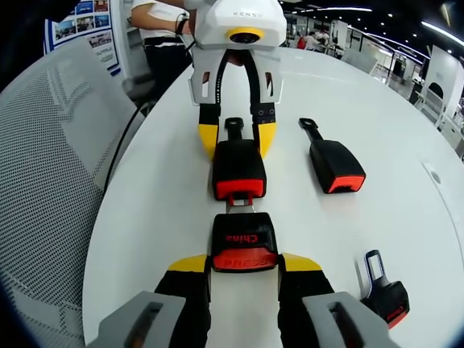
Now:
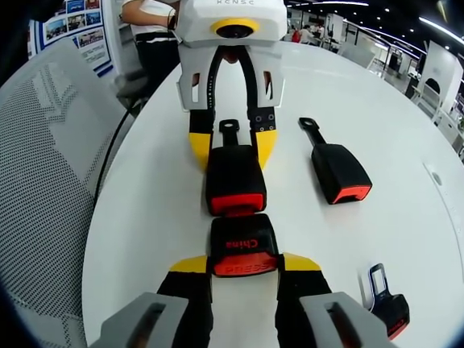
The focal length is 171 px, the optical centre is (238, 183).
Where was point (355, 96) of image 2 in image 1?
[355, 99]
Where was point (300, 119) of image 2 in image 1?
[301, 119]
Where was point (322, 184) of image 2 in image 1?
[319, 176]
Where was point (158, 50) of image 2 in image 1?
[165, 54]
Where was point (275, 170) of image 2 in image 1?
[275, 163]
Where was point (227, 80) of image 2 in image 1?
[232, 83]
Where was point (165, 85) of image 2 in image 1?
[173, 88]
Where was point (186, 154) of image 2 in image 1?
[194, 147]
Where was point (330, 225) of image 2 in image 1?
[326, 213]
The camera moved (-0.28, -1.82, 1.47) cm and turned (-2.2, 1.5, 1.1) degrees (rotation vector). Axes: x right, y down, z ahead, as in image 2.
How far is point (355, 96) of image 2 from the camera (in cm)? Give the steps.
In image 1: (355, 99)
Lens distortion: too large to triangulate
Depth by eye ≈ 34.3 cm
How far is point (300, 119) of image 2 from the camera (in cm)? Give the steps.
In image 1: (301, 119)
Lens distortion: too large to triangulate
Depth by eye ≈ 24.7 cm
